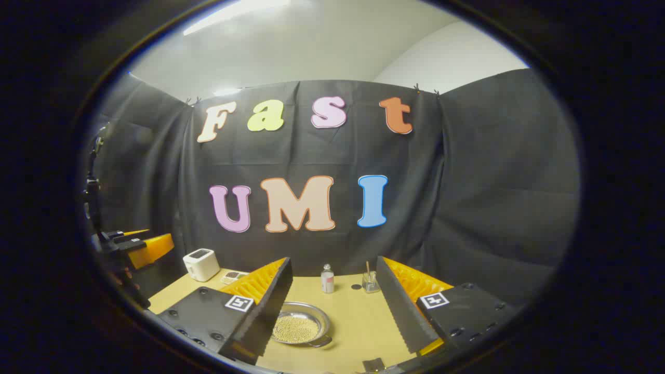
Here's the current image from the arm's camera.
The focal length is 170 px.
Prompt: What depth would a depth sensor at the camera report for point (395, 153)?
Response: As far as I can tell, point (395, 153) is 876 mm from the camera.

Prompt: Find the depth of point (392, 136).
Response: The distance from the camera to point (392, 136) comes out to 877 mm.

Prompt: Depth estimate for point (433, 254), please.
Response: The distance between the lens and point (433, 254) is 807 mm.

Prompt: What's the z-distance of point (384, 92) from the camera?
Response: The distance from the camera to point (384, 92) is 896 mm.

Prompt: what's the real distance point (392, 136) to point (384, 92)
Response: The actual distance between point (392, 136) and point (384, 92) is close to 392 mm.

